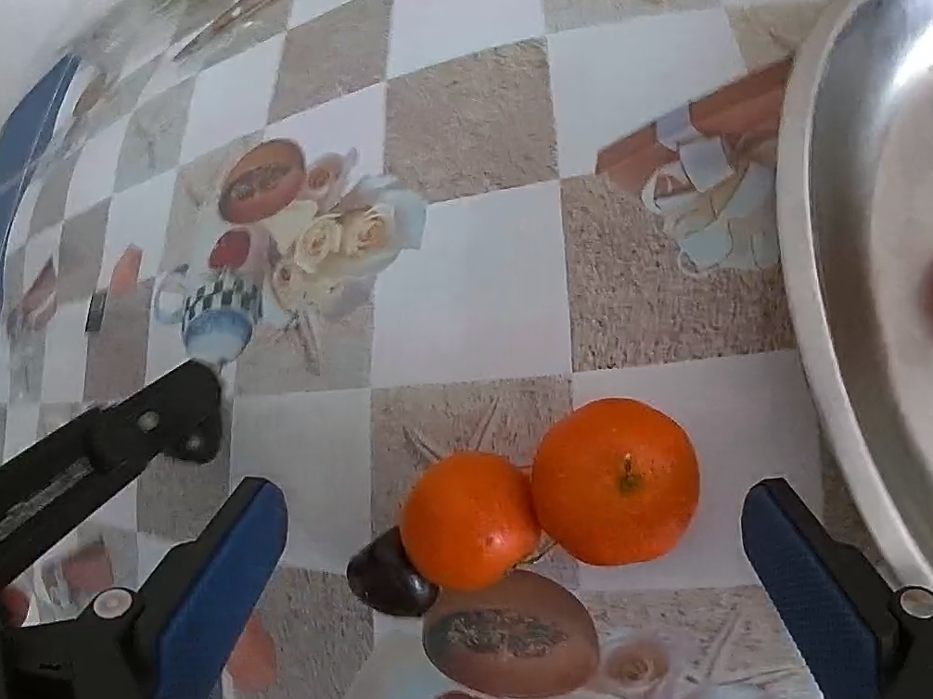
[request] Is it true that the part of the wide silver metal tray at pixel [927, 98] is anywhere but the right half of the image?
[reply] no
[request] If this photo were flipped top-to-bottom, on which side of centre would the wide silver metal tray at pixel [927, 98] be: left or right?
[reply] right
